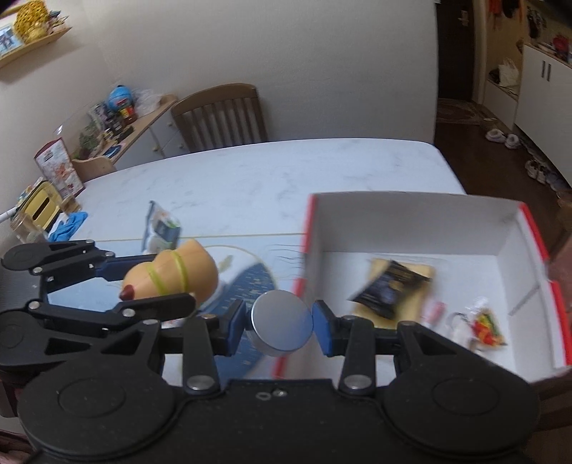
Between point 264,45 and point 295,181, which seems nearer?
point 295,181

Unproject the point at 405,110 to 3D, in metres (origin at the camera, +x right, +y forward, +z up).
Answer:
(0.607, 1.073, 0.652)

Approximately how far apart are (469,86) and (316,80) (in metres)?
2.329

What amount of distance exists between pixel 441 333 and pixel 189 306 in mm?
276

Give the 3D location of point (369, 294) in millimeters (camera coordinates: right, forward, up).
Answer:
(91, 258, -51)

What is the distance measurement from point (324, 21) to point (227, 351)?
1.221 m

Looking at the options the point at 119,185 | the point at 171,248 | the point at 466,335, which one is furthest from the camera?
the point at 119,185

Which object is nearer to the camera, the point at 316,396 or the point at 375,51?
the point at 316,396

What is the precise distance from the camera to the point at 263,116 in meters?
1.206

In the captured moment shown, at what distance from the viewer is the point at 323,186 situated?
47.4cm

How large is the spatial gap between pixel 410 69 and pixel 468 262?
106.3cm

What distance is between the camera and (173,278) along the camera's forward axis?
0.542 ft

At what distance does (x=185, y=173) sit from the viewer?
0.618 metres

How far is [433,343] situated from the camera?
0.241ft

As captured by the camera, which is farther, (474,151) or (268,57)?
(474,151)

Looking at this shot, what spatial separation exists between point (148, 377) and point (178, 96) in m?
1.430

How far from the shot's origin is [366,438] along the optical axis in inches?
1.51

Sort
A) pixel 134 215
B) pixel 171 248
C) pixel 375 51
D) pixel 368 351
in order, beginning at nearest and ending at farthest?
pixel 368 351, pixel 171 248, pixel 134 215, pixel 375 51

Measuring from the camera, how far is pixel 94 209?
0.647m

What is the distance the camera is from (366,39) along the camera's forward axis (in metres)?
0.844

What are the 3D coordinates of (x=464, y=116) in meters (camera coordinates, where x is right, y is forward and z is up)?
(1.789, 1.923, 1.244)

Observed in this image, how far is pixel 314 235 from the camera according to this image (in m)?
0.296

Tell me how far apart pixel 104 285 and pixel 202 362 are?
49.2cm
